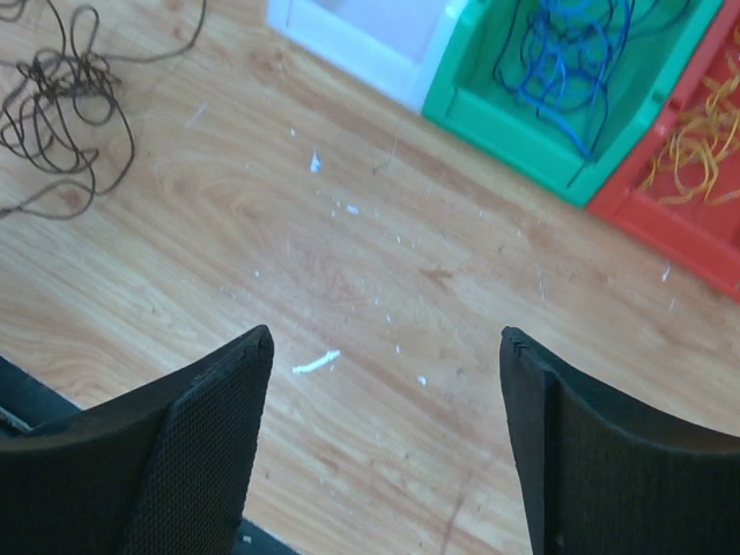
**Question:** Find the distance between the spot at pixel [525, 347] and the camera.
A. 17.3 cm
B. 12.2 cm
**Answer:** B

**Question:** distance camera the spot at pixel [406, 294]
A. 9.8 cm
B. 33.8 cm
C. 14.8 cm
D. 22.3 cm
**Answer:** B

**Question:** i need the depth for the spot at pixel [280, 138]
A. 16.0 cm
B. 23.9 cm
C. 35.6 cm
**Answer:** C

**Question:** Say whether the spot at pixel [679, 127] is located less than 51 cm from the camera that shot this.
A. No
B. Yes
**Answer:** B

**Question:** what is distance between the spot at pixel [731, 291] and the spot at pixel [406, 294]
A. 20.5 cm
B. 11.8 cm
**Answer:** A

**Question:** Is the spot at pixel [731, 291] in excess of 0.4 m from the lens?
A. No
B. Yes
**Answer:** A

